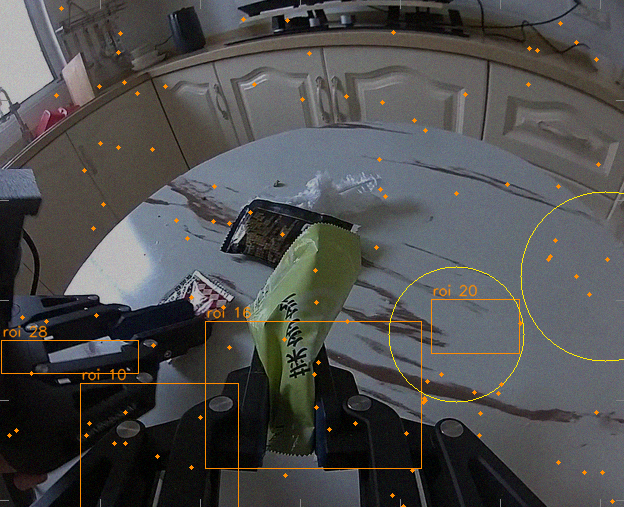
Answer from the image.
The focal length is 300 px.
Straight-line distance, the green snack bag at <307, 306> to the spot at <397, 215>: 7 inches.
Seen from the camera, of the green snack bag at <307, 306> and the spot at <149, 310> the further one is the spot at <149, 310>.
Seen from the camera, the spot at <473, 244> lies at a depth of 8 inches.
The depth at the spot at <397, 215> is 9 inches.
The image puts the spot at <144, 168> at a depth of 43 inches.
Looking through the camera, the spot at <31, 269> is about 29 inches away.
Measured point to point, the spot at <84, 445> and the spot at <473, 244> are 10 inches apart.
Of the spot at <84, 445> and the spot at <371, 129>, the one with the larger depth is the spot at <371, 129>.
